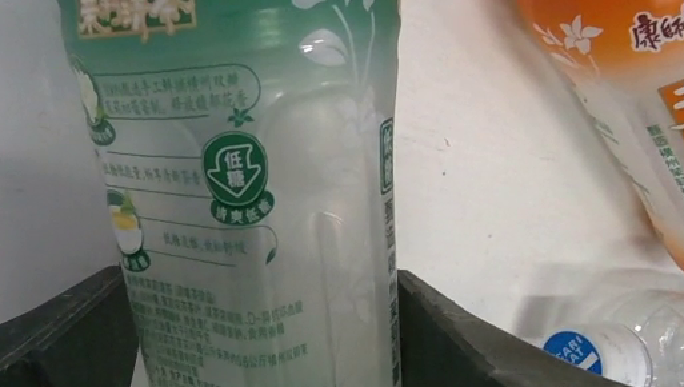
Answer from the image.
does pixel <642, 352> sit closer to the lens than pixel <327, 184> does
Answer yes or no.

no

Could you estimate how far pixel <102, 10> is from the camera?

approximately 3.2 inches

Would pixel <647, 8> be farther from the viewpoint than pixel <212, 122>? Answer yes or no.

yes

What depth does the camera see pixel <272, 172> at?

approximately 3.5 inches

